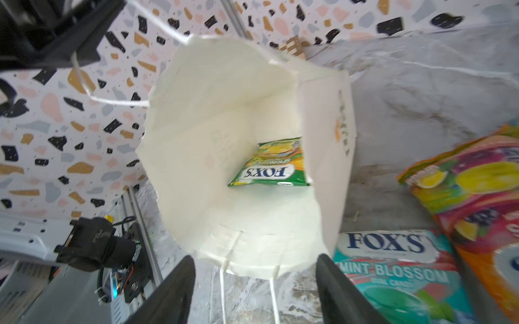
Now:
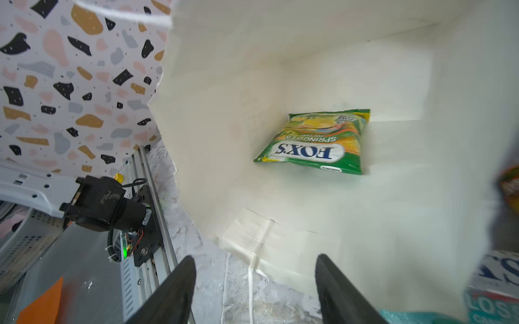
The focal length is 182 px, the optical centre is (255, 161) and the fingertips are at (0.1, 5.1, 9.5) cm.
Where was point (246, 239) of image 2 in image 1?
[219, 248]
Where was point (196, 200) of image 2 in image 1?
[178, 221]
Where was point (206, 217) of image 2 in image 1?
[186, 235]
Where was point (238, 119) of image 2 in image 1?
[211, 154]
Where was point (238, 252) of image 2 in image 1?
[213, 259]
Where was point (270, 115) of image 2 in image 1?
[240, 146]
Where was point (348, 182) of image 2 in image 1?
[297, 193]
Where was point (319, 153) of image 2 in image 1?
[276, 172]
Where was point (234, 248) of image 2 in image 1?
[209, 257]
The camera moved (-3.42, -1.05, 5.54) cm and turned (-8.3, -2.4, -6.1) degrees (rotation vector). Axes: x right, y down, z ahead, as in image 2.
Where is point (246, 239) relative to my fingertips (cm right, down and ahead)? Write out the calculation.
In image 1: (219, 248)
Lens distortion: small
Without the rotation = (219, 248) rotated by (8.3, 2.4, 6.1) degrees = (221, 213)
Shift in y = 213 − 239 = -26 px
Pixels from centre = 213 − 161 = 52 px
Depth = (focal length × move down − pixels from centre × move ahead) ÷ shift = (182 × (-1.05) − 52 × 5.54) ÷ (-26) = (-191.1 − 288.08) ÷ (-26) = -479.18 ÷ (-26) = 18.4 cm
Right of the camera ≈ -1.0 cm
Down from the camera ≈ 7.4 cm
From the fingertips = (right, down, depth) − fingertips = (-1.0, 7.4, 18.4) − (0.1, 5.1, 9.5) = (-1.1, 2.3, 8.9) cm
Would the fingertips close on that exact spot? no
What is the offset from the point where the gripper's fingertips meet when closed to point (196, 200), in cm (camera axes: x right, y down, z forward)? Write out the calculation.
In image 1: (178, 221)
Lens distortion: small, but non-square pixels can throw off triangulation
Depth by eye ≈ 17.9 cm
Right of the camera ≈ -5.8 cm
Down from the camera ≈ 3.6 cm
From the fingertips = (right, down, depth) − fingertips = (-5.8, 3.6, 17.9) − (0.1, 5.1, 9.5) = (-5.9, -1.5, 8.4) cm
Would the fingertips close on that exact spot? no
